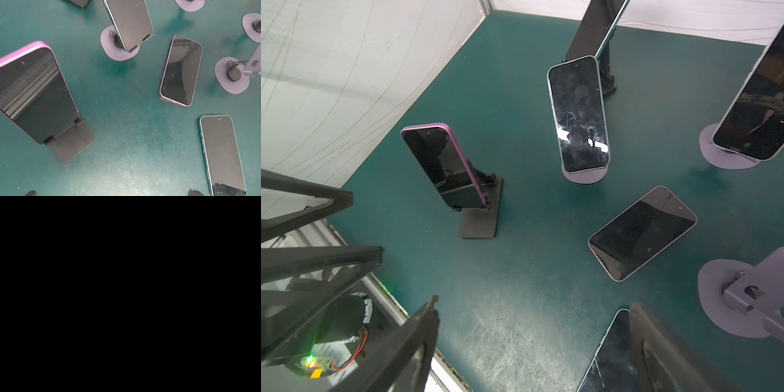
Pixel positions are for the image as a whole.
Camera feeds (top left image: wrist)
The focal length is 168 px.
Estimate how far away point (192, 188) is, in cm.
31.3
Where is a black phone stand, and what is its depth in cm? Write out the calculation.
Pixel: (74, 144)
Edge pixels: (55, 154), (88, 128)
Apparent span = sqrt((88 - 55)^2 + (154 - 128)^2) = 42 px
Actual span ≈ 7.0 cm
Distance from the camera = focal length * actual span / apparent span = 168 * 7.0 / 42 = 28.0 cm
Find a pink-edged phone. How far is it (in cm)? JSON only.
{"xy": [26, 92], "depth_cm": 17.2}
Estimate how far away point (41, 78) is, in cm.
17.2
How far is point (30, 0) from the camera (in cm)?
36.3
